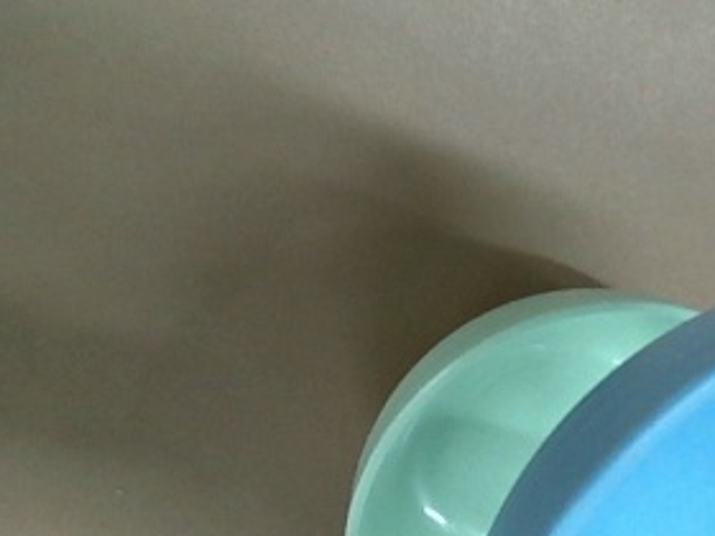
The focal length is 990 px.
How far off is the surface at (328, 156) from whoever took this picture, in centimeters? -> Around 27.4 centimeters.
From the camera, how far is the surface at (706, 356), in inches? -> Around 4.8 inches.
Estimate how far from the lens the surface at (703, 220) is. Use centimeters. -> Around 29.4 centimeters.
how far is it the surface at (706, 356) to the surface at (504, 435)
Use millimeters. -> Around 162 millimeters.
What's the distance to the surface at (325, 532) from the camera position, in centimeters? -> Around 31.1 centimeters.
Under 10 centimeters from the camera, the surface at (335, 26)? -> Nope.
